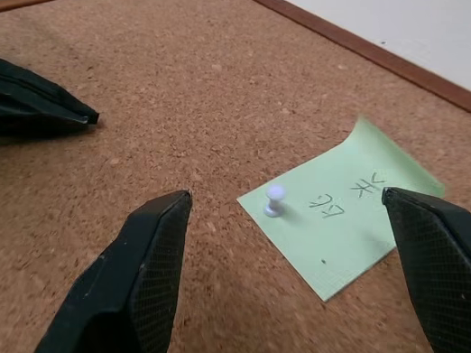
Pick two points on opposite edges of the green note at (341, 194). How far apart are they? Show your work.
Physical size ≈ 5.0 cm
Edges: (312, 159), (389, 252)
Size in the image = sqrt((389 - 312)^2 + (252 - 159)^2) = 121 px
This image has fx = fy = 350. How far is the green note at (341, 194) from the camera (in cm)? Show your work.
Depth = focal length * physical size / size in the image = 350 * 5.0 / 121 = 14.5 cm
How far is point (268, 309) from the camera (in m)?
0.110
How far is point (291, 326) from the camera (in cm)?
10.6
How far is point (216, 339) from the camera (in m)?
0.103
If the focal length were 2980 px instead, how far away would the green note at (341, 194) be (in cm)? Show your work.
Depth = focal length * physical size / size in the image = 2980 * 5.0 / 121 = 123.1 cm
